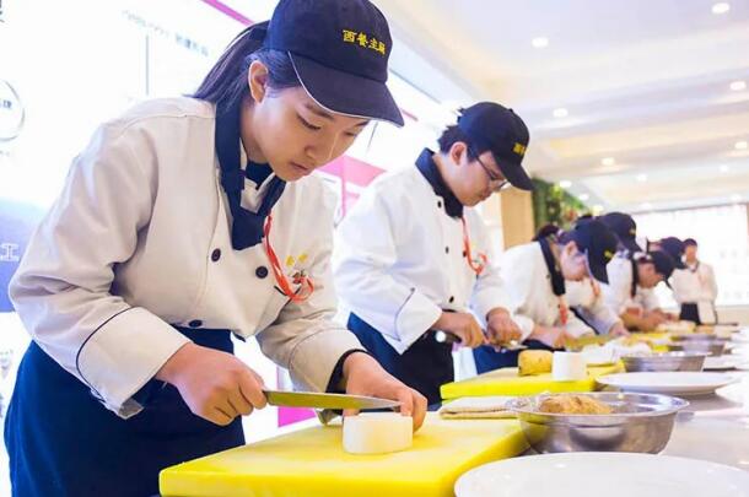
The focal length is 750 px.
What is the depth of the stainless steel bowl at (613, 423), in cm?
94.3
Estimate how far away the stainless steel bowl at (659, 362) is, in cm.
187.7
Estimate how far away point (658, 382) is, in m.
1.56
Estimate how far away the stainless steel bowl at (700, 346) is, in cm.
282.6
